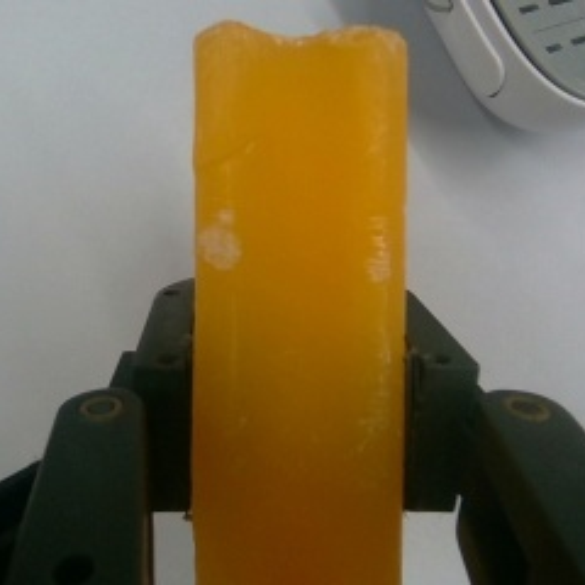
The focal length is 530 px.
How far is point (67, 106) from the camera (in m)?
0.210
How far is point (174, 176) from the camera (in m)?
0.208
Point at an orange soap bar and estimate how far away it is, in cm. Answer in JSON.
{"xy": [303, 98], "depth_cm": 7.5}
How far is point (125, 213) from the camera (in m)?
0.206
